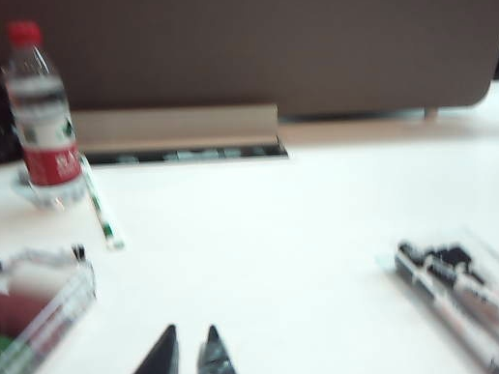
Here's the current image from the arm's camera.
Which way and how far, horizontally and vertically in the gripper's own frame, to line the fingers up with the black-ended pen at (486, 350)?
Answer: right 208mm / down 217mm
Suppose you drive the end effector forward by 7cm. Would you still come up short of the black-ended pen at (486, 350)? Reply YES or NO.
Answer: YES
